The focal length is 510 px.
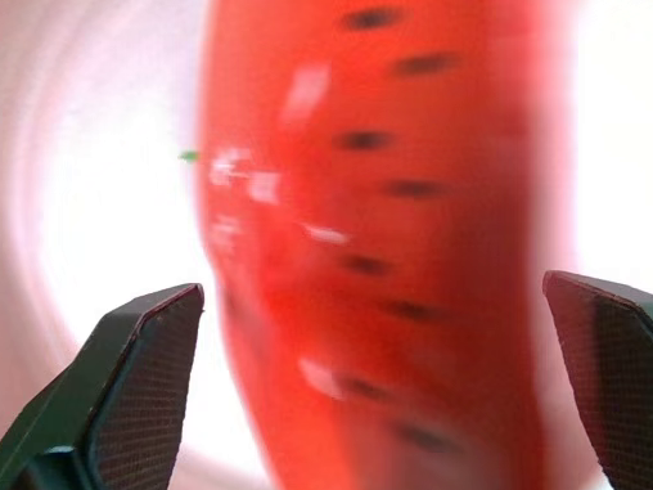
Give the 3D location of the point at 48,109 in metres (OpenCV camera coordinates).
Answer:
(-0.064, -0.031, 0.117)

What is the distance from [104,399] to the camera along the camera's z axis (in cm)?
6.2

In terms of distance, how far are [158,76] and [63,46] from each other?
22 mm

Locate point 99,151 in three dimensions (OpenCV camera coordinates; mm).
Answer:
(-53, -22, 120)

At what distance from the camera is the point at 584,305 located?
88 millimetres

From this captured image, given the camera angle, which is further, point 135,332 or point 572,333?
point 572,333

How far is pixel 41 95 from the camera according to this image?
117mm

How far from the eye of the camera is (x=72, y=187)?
0.393ft

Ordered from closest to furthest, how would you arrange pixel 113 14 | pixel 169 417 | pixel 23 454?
pixel 23 454, pixel 169 417, pixel 113 14

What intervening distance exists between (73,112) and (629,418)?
126mm

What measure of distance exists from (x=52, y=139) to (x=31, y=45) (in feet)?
0.071

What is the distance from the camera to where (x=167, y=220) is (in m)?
0.123

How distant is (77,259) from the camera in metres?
0.121

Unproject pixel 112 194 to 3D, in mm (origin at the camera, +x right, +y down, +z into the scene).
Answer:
(-51, -12, 121)

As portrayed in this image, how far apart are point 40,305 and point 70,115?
45mm

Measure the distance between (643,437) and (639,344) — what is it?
0.045ft

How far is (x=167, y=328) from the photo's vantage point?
0.264 feet

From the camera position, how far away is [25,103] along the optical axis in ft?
0.385

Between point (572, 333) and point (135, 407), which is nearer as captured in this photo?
point (135, 407)

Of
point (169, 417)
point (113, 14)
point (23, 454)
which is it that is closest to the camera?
point (23, 454)

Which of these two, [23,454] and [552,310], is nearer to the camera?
[23,454]

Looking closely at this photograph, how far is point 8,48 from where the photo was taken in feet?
0.380
